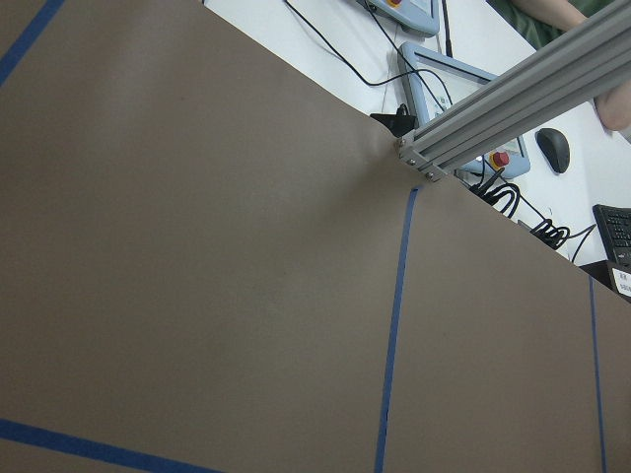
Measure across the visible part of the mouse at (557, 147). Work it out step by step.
True span ≈ 5.9 cm
Opposite edges: (544, 155), (567, 142)
Span in the image = √((567 - 544)² + (155 - 142)²) = 26 px
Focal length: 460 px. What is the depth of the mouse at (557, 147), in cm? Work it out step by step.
Depth = focal length · true span / span in the image = 460 · 5.9 / 26 = 104.4 cm
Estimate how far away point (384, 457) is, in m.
0.417
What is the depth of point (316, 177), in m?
0.472
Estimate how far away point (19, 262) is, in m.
0.301
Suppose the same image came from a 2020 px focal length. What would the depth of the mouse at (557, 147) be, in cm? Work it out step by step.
Depth = focal length · true span / span in the image = 2020 · 5.9 / 26 = 458.4 cm
